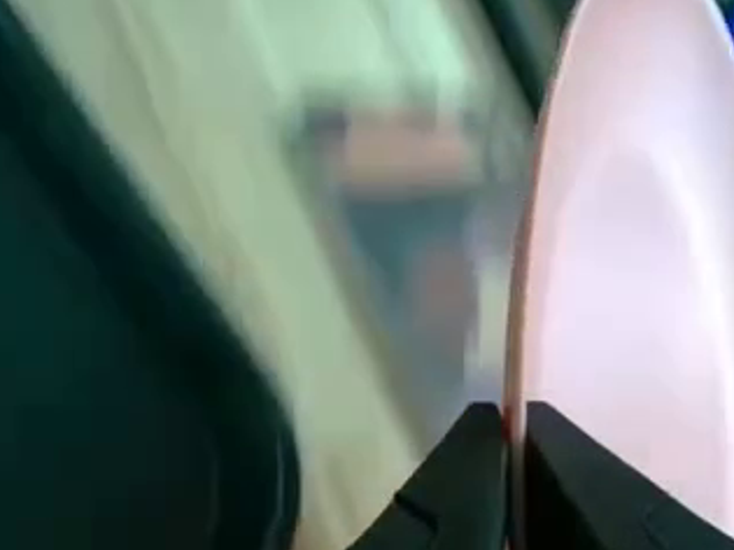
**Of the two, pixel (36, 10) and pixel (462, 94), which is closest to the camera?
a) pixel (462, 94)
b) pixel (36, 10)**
b) pixel (36, 10)

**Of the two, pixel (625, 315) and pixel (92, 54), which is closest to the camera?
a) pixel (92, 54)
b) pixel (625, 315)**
b) pixel (625, 315)

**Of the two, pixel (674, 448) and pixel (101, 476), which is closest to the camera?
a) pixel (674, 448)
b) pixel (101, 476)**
a) pixel (674, 448)

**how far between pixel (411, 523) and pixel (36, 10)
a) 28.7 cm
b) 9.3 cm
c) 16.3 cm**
a) 28.7 cm

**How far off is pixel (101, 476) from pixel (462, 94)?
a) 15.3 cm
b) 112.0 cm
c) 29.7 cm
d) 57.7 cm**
c) 29.7 cm

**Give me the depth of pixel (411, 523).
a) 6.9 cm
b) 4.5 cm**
a) 6.9 cm

